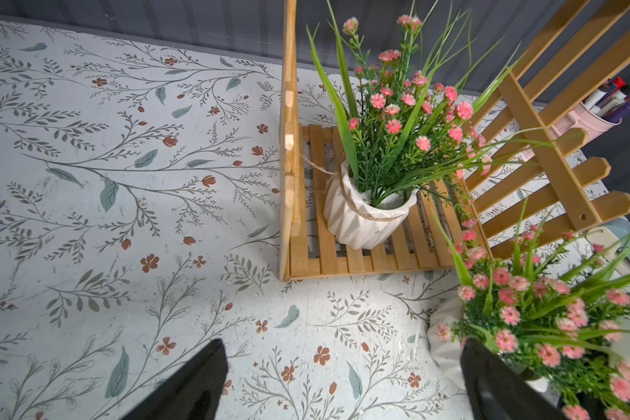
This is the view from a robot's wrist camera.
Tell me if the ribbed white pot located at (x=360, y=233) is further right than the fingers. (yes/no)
Yes.

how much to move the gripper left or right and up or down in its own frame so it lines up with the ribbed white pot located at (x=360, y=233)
Right: 1.9 centimetres, down: 4.3 centimetres.

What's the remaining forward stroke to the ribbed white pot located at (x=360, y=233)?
15.4 centimetres.

